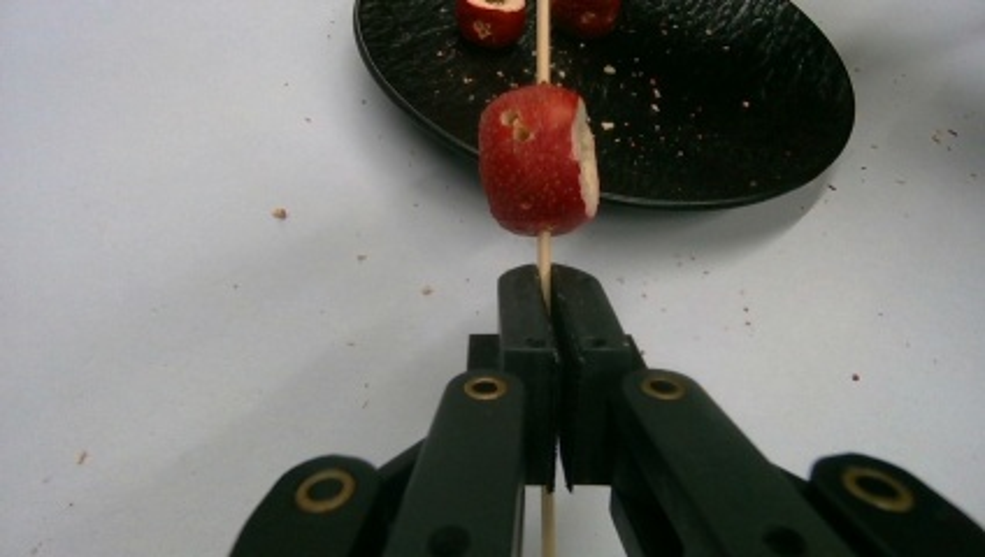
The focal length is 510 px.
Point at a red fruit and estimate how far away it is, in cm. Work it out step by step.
Location: (537, 172)
Edges: (528, 86), (545, 231)
Apparent span = √((545 - 528)² + (231 - 86)²) = 146 px
Real span ≈ 2.4 cm
Distance = focal length · real span / apparent span = 510 · 2.4 / 146 = 8.4 cm
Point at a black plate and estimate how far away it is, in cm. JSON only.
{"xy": [712, 84], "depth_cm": 21.8}
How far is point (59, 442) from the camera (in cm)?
12.0
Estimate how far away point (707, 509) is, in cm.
4.9
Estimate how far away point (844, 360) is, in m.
0.158
